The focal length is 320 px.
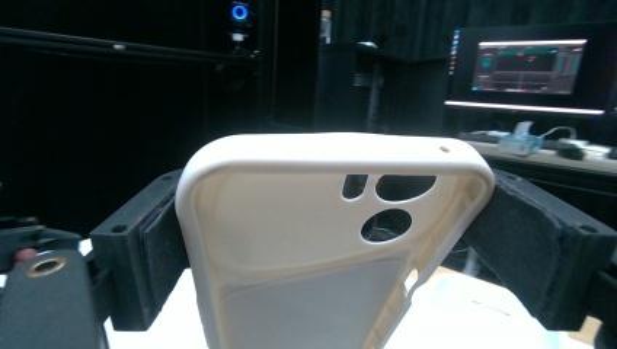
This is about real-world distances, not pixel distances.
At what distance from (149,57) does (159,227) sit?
1.37 metres

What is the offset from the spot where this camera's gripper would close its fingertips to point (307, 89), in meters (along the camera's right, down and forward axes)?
(-0.007, -0.423, 1.441)

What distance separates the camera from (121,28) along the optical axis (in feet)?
3.82

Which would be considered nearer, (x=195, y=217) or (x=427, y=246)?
(x=195, y=217)

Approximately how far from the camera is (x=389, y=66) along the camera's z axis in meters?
2.06

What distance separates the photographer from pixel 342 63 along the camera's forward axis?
5.469ft

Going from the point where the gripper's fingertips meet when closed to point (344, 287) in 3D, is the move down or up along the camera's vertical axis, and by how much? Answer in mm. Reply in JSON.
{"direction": "down", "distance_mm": 29}

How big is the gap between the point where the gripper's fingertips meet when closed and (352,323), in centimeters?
4.9

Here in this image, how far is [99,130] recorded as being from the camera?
1.14 m

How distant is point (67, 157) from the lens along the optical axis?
106.4cm

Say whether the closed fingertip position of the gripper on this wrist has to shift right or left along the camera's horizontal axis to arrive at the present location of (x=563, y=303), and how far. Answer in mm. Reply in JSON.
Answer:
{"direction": "right", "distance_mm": 47}

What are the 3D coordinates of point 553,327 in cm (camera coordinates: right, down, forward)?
(5.6, 3.5, 7.1)

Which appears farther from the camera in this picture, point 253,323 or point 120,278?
point 253,323

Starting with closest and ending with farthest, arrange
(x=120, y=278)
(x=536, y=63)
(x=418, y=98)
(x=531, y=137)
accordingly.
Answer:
(x=120, y=278), (x=531, y=137), (x=536, y=63), (x=418, y=98)

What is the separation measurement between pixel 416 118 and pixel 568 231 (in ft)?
6.70

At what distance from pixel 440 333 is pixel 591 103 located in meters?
1.45

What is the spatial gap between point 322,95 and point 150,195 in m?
1.64

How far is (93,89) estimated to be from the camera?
3.600 feet

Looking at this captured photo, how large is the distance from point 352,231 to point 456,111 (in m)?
1.70

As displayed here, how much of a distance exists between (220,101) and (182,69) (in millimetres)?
237

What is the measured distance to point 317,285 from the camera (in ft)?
0.32

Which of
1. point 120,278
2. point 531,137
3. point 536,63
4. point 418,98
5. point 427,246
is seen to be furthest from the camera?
point 418,98

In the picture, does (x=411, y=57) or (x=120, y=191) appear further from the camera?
(x=411, y=57)

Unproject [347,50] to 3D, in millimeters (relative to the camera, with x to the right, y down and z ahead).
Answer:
(207, -649, 1648)

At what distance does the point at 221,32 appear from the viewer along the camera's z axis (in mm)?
1490

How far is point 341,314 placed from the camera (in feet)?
0.36

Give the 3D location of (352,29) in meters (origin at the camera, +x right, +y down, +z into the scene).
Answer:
(0.326, -1.037, 2.261)
